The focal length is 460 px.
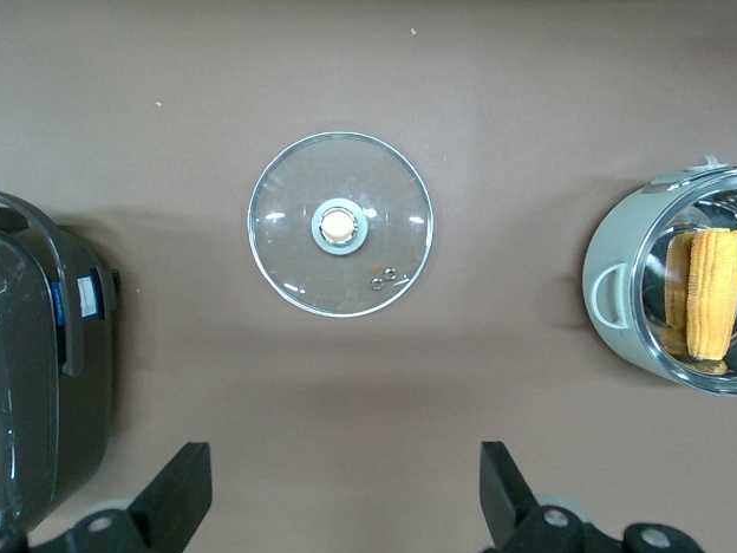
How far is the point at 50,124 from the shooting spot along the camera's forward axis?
0.60 meters

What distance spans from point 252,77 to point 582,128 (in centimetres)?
43.1

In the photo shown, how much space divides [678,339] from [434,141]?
0.39 metres

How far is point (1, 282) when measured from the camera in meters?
0.44

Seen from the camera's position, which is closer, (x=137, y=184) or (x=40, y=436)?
(x=40, y=436)

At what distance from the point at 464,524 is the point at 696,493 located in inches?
12.76

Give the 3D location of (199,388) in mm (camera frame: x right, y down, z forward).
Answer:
(-230, 152, 623)

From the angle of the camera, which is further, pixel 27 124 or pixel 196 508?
pixel 27 124

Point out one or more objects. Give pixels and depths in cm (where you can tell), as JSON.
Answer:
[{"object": "steel pot", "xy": [673, 297], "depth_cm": 53.9}, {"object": "big black cooker", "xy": [43, 356], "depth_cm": 46.1}, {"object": "clear glass lid", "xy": [339, 223]}, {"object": "yellow-orange corn", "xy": [713, 291], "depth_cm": 49.7}]

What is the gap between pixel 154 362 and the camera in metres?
0.62

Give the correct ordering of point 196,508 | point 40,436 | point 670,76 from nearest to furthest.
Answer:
1. point 196,508
2. point 40,436
3. point 670,76

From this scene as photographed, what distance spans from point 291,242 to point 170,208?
6.48 inches

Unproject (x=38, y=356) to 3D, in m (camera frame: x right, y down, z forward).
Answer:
(-0.329, 0.080, 0.457)

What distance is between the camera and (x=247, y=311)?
2.012ft

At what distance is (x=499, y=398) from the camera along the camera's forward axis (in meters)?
0.62

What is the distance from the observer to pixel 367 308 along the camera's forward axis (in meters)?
0.61

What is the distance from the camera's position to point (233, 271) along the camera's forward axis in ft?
2.00

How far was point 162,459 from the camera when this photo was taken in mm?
632
